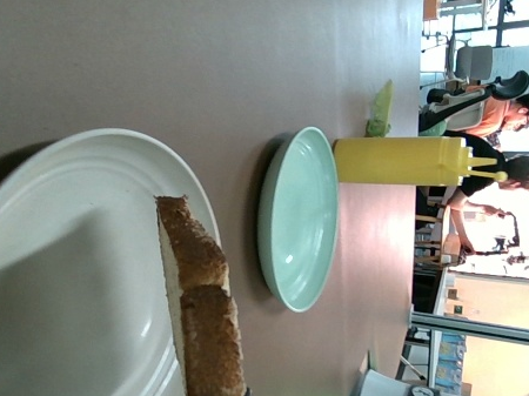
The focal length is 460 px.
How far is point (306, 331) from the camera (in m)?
0.604
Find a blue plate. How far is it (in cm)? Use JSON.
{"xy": [298, 216], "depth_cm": 53.3}
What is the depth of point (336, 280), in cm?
71.1
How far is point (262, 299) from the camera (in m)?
0.474
